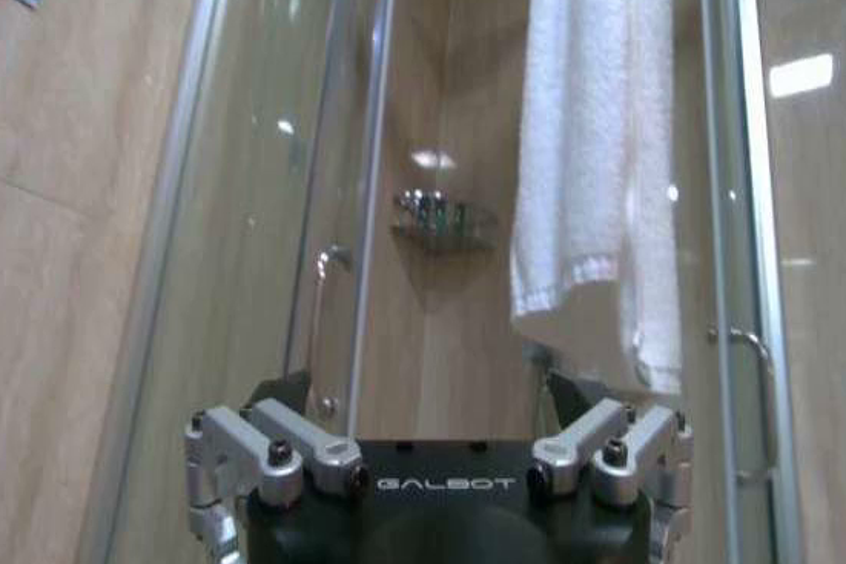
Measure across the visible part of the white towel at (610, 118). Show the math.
Physical span ≈ 14.9 cm
Opposite edges: (522, 118), (670, 118)
Span in the image = 670 - 522 = 148 px
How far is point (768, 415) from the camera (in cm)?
67.1
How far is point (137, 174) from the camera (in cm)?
86.1
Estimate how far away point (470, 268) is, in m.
1.497
